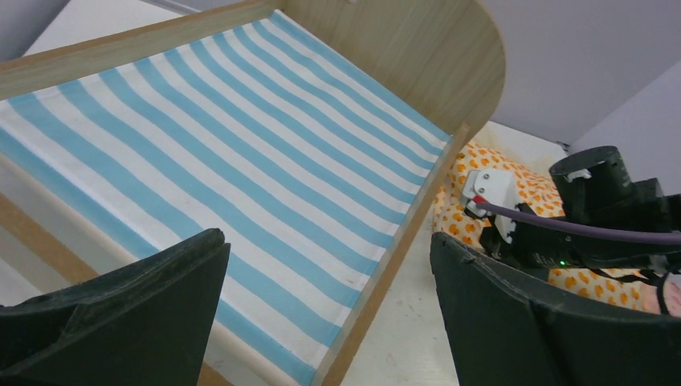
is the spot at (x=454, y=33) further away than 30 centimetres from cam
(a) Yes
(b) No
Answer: (a)
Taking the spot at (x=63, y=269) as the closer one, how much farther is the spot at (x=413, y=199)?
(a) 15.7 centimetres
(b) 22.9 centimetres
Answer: (b)
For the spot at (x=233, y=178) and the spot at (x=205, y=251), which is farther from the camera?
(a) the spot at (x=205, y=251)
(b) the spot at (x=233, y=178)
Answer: (b)
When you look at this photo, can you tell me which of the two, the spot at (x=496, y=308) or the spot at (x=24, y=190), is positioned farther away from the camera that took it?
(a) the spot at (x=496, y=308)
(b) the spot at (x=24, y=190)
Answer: (b)
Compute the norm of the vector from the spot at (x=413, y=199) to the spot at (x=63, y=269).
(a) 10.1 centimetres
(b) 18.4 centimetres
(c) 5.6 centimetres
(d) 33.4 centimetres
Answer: (d)
